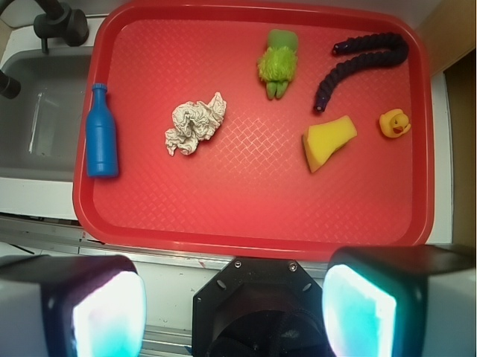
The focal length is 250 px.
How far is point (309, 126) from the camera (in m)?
0.29
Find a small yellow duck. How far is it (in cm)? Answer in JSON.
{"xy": [394, 124], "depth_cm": 26.7}
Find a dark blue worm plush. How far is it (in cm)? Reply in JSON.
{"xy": [362, 64], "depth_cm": 28.4}
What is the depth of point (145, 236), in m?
0.28
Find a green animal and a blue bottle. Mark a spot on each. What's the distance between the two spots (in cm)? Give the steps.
Green animal: at (278, 62), depth: about 27.1 cm
Blue bottle: at (101, 140), depth: about 27.3 cm
Gap across the image: about 21.7 cm
Depth gap = 27.3 - 27.1 = 0.2 cm
Total distance = sqrt(gap across the image^2 + depth gap^2) = sqrt(21.7^2 + 0.2^2) = 21.7 cm
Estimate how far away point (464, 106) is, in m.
0.27
